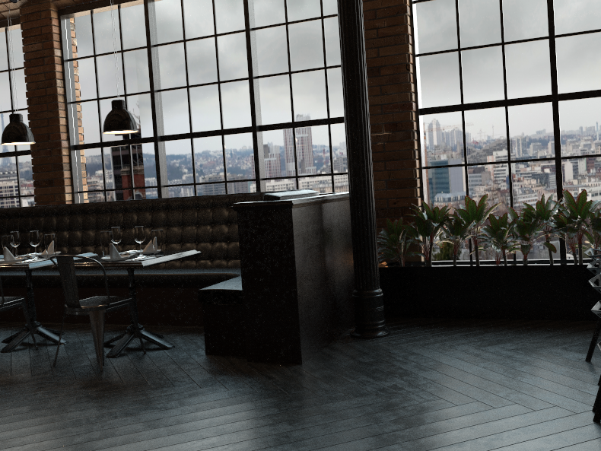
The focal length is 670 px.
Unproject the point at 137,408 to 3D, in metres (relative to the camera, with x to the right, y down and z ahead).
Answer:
(-0.96, 1.08, 3.99)

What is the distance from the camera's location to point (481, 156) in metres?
6.30

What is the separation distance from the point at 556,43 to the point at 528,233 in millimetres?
1732

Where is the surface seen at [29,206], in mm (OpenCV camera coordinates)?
(-3111, -218, 7671)

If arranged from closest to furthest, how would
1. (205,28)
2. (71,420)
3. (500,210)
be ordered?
1. (71,420)
2. (500,210)
3. (205,28)

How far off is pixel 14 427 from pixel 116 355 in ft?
4.92

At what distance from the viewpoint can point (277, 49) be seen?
22.8 feet

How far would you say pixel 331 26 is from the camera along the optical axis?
22.1 feet

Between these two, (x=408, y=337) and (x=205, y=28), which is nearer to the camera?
(x=408, y=337)

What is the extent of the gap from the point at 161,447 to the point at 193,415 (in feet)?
1.50

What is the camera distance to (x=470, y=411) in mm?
3614

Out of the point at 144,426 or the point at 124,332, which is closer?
the point at 144,426

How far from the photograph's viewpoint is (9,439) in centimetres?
360

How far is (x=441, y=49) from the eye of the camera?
635 centimetres

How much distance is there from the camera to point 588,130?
5939 mm

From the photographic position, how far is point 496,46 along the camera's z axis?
615 centimetres

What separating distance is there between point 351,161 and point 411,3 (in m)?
1.95

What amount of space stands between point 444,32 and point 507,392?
12.1 ft

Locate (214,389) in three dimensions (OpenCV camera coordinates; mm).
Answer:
(-544, 1037, 4296)

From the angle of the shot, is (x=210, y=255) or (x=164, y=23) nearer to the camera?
(x=210, y=255)

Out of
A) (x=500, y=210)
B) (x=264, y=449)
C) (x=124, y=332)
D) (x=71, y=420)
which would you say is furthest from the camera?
(x=500, y=210)

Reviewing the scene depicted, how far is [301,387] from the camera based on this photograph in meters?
4.21

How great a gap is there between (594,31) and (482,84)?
1012 mm
